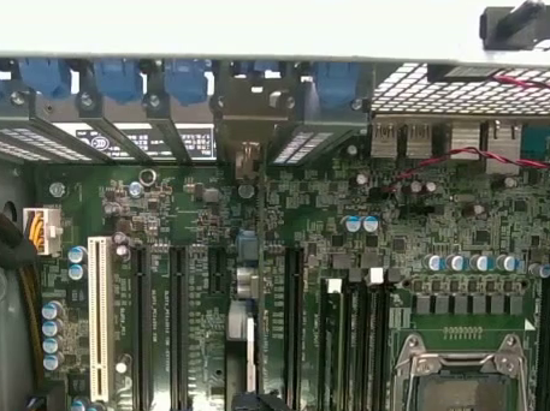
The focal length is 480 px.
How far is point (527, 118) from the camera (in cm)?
21.8
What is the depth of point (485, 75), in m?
0.120
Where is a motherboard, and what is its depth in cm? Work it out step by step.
Position in the image: (347, 290)
Edge pixels: (44, 296), (540, 322)
Size in pixels = √((540 − 44)² + (322 − 296)²) = 497 px
Physical size ≈ 27.4 cm
Distance = focal length × physical size / size in pixels = 480 × 27.4 / 497 = 26.5 cm
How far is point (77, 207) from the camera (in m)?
0.251
